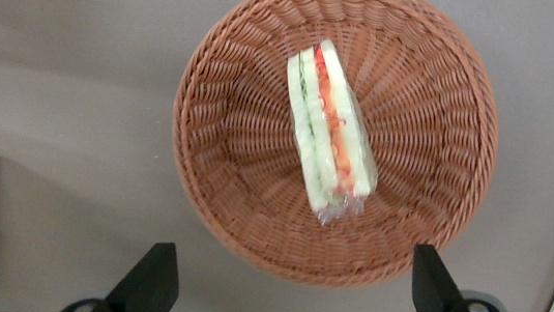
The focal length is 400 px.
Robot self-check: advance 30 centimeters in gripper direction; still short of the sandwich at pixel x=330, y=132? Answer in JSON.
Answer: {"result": false}
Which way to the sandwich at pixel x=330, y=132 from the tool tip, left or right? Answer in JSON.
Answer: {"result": "right"}
